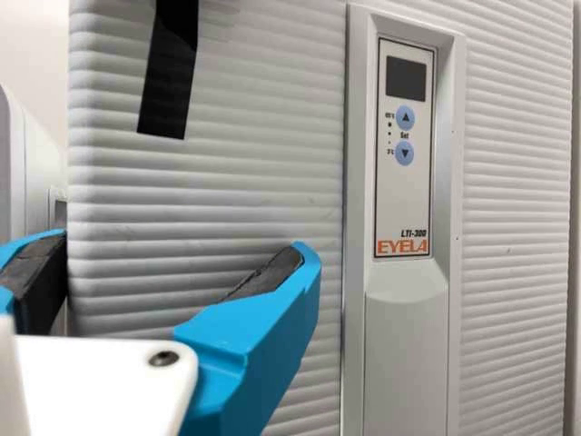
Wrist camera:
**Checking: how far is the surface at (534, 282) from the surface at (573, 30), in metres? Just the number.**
0.173

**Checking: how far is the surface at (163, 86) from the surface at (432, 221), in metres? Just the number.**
0.165

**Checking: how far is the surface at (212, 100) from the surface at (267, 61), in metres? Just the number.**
0.034

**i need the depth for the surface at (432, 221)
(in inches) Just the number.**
9.6

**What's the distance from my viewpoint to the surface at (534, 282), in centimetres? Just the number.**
27.3

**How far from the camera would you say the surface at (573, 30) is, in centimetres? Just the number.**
27.7

